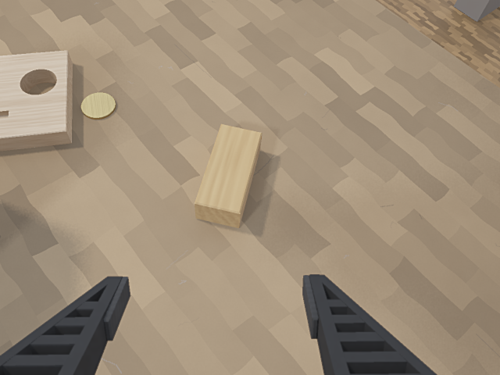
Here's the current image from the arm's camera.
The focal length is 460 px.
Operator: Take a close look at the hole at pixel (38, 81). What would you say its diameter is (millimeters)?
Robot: 23
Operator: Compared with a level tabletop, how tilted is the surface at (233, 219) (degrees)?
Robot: 90
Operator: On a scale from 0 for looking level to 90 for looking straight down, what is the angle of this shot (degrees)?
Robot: 58
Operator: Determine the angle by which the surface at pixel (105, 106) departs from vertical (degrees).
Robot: 90
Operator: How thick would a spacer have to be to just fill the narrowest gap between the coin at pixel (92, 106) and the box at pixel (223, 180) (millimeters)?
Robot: 74
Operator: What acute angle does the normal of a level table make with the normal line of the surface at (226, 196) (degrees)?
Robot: 0
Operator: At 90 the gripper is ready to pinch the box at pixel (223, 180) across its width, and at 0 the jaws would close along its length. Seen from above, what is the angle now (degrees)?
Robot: 77
